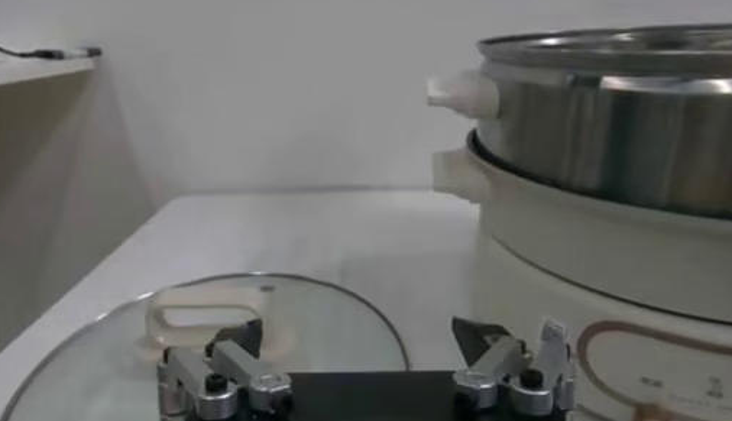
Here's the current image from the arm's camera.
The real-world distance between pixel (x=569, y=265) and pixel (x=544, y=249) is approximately 2 cm.
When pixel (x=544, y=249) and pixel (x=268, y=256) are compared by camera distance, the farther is pixel (x=268, y=256).
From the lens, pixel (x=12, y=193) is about 73 cm away.
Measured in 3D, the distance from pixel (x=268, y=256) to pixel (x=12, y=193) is 52 cm.
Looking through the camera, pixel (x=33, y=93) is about 67 cm away.
